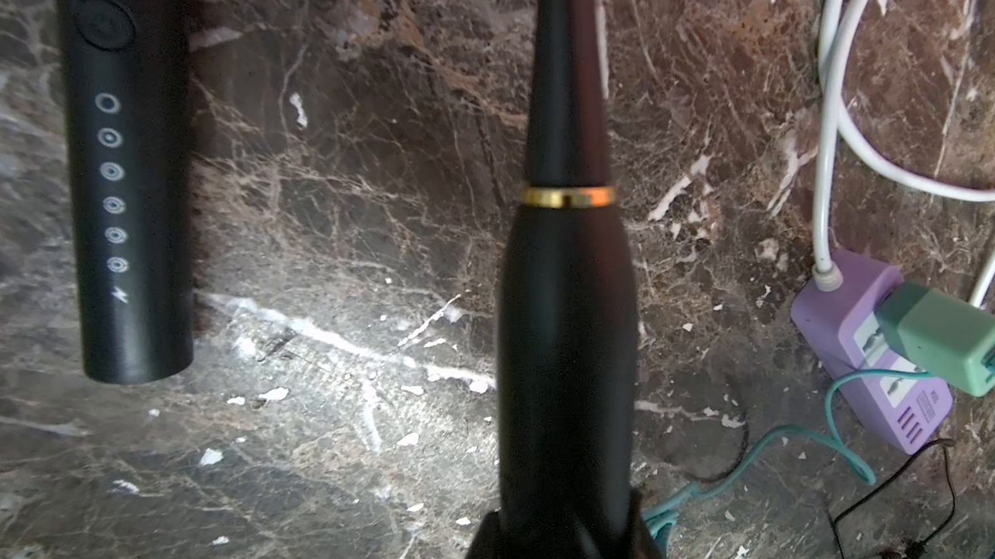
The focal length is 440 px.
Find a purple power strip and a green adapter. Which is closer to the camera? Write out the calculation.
Purple power strip: at (899, 406), depth: about 28.1 cm
Green adapter: at (938, 331), depth: about 21.1 cm
Depths: 21.1 < 28.1
Closer to the camera: green adapter
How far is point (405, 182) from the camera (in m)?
0.16
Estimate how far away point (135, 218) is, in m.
0.11
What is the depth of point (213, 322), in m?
0.15
